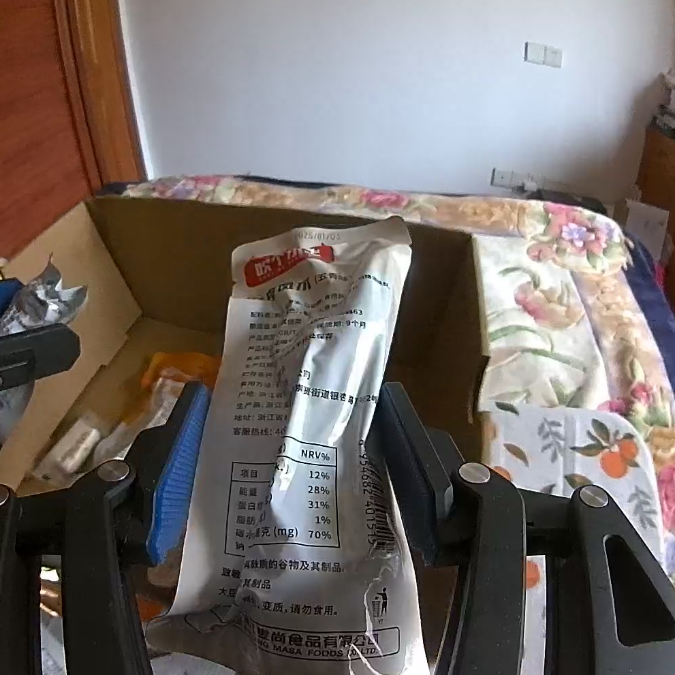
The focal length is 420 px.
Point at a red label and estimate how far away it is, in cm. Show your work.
Pixel: (259, 270)
Opposite edges: (243, 274), (333, 252)
Size in the image = √((333 - 243)² + (274 - 252)²) = 93 px
Real size ≈ 3.6 cm
Depth = focal length × real size / size in the image = 420 × 3.6 / 93 = 16.3 cm
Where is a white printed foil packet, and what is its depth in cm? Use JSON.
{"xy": [297, 583], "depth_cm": 7.4}
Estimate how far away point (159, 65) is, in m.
1.809
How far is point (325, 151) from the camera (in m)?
1.901
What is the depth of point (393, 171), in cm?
186.6
